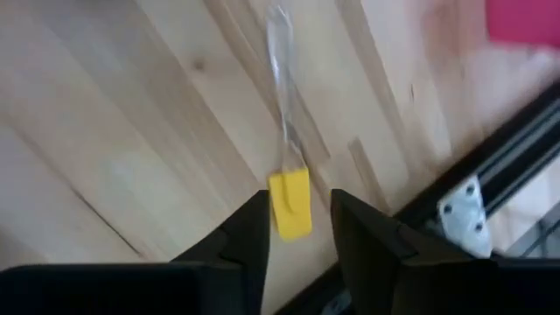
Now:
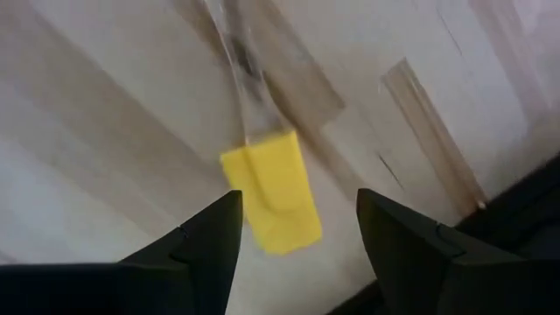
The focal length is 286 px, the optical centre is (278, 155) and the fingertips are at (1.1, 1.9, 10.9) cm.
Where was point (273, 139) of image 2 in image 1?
[297, 171]
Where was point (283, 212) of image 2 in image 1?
[295, 213]
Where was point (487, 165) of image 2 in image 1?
[393, 193]
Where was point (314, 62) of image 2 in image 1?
[319, 133]
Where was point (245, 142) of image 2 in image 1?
[282, 172]
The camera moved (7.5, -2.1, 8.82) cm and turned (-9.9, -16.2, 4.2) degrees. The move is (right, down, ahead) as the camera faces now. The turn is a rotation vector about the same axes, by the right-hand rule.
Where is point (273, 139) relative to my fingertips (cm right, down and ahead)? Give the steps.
In image 1: (297, 171)
Lens distortion: small
Corrected for the turn = (297, 171) rotated by (9.9, 16.2, -4.2) degrees = (382, 116)
Disparity in x = 382 − 273 = 109 px
Pixels from centre = 382 − 278 = 104 px
Depth = (focal length × move right − pixels from centre × move ahead) / disparity = (286 × 7.5 − 104 × 8.82) / 109 = (2145 − 917.28) / 109 = 1227.72 / 109 = 11.3 cm
Right of the camera = (x − centre x) × depth / focal length = (273 − 278) × 11.3 / 286 = -0.2 cm
Down from the camera = (y − centre y) × depth / focal length = (139 − 155) × 11.3 / 286 = -0.6 cm
From the fingertips = (right, down, depth) − fingertips = (-0.2, -0.6, 11.3) − (1.1, 1.9, 10.9) = (-1.3, -2.5, 0.4) cm
Between the fingers? no
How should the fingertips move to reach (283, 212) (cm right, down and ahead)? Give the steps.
In image 1: (295, 213)
Lens distortion: small
Corrected for the turn = (295, 213) rotated by (9.9, 16.2, -4.2) degrees = (381, 160)
Disparity in x = 381 − 283 = 98 px
Pixels from centre = 381 − 278 = 103 px
Depth = (focal length × move right − pixels from centre × move ahead) / disparity = (286 × 7.5 − 103 × 8.82) / 98 = (2145 − 908.46) / 98 = 1236.54 / 98 = 12.6 cm
Right of the camera = (x − centre x) × depth / focal length = (283 − 278) × 12.6 / 286 = 0.2 cm
Down from the camera = (y − centre y) × depth / focal length = (212 − 155) × 12.6 / 286 = 2.5 cm
From the fingertips = (right, down, depth) − fingertips = (0.2, 2.5, 12.6) − (1.1, 1.9, 10.9) = (-0.9, 0.6, 1.7) cm
Between the fingers? maybe
